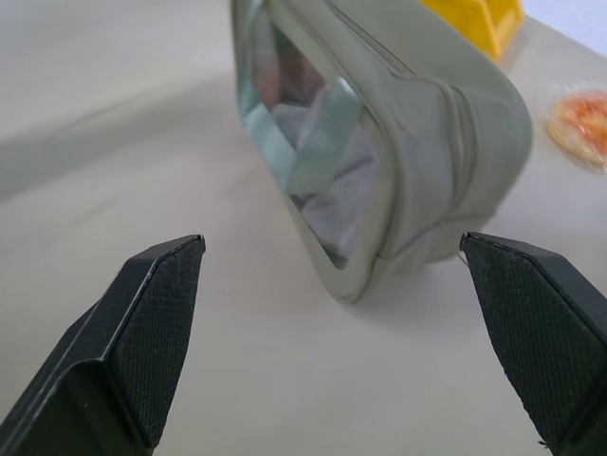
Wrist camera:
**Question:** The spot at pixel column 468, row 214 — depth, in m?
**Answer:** 0.218

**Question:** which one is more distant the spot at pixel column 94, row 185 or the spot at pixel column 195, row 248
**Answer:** spot at pixel column 94, row 185

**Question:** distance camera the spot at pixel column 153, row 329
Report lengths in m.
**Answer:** 0.069

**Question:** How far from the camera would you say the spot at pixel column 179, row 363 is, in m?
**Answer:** 0.080

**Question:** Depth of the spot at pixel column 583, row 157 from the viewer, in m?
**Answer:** 0.385

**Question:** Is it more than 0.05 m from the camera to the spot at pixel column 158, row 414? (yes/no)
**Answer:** yes

